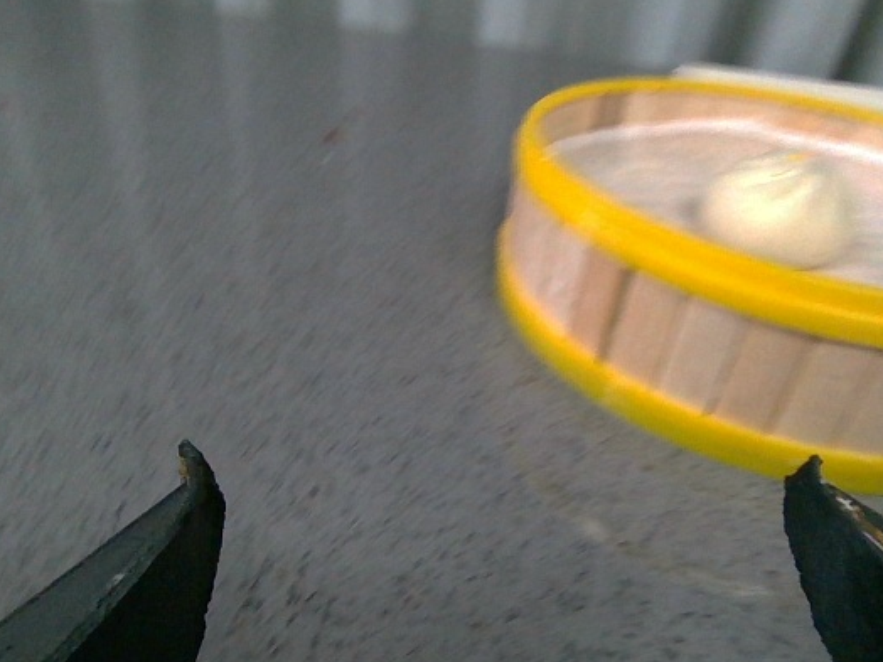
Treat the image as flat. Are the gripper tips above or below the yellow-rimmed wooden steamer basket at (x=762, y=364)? Below.
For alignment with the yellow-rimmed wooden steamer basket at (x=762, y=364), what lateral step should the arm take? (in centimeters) right 8.2
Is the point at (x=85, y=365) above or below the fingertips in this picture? Above.
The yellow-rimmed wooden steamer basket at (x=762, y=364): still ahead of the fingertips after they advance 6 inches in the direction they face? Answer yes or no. No.
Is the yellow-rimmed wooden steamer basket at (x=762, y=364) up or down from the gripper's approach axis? down
